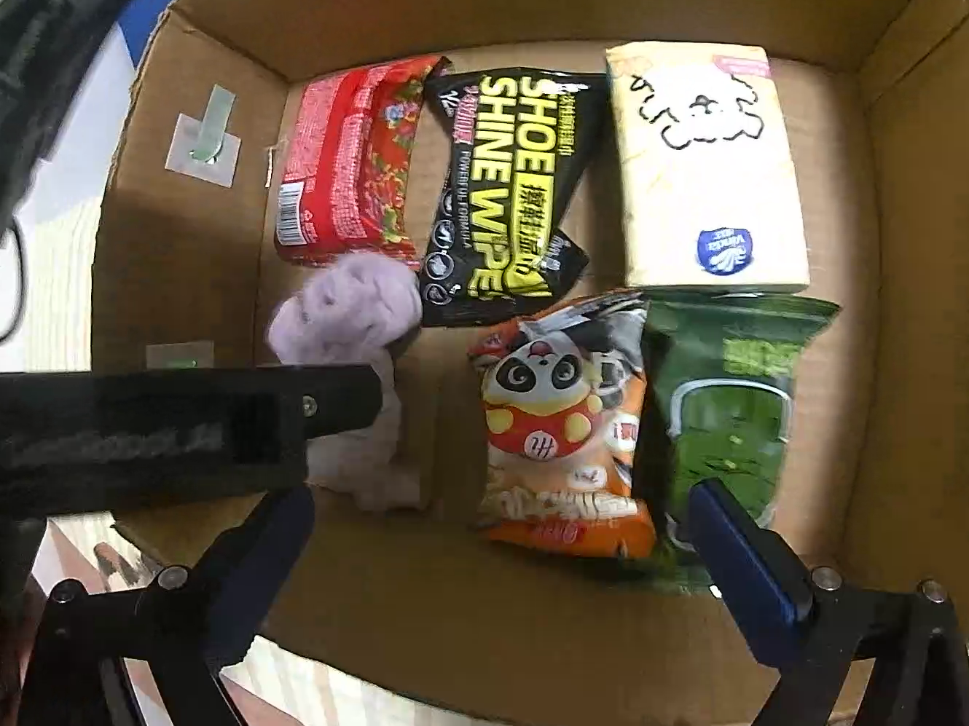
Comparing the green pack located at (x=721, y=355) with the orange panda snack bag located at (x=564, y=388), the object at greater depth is the orange panda snack bag.
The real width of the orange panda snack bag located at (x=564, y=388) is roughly 0.05 m.
